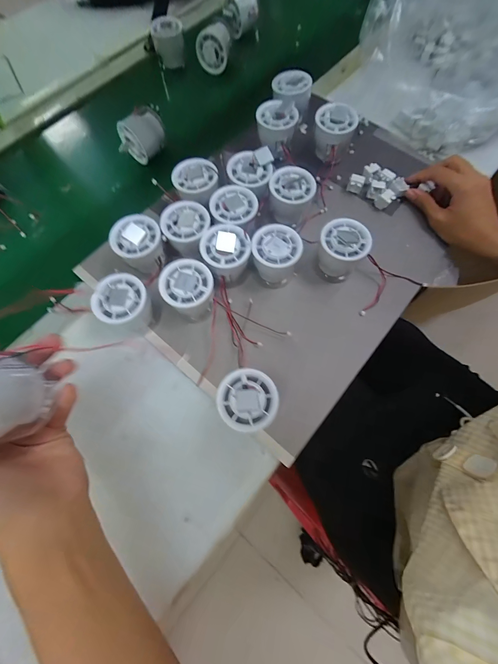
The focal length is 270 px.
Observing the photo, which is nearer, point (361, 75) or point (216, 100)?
point (361, 75)

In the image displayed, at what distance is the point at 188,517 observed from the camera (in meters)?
0.271

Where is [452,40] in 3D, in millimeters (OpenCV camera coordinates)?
(338, -482, 444)

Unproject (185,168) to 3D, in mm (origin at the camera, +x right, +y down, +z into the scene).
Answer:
(-82, -210, 344)

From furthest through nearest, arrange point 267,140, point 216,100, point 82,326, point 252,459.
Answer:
point 216,100
point 267,140
point 82,326
point 252,459

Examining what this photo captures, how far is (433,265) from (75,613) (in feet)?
1.641

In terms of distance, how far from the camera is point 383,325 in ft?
1.103

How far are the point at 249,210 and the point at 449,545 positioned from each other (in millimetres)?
360

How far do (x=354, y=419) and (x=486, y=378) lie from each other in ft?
2.687

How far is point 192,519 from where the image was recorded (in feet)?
0.887

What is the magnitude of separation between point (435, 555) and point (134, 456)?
0.892 feet

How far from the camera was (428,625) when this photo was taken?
0.140 metres

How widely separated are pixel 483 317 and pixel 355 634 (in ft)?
3.511

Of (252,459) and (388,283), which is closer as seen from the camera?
(252,459)

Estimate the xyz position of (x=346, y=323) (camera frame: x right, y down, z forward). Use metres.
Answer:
(0.124, -0.011, 0.342)

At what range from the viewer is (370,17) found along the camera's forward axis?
430 mm

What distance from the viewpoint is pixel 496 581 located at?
0.497ft

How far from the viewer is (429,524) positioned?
21.0 cm

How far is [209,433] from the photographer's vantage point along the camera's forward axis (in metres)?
0.294

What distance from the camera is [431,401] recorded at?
460mm

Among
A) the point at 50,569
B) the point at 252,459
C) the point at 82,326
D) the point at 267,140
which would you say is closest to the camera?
the point at 50,569

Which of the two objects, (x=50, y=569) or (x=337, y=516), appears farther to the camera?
(x=337, y=516)

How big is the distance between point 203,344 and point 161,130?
347mm
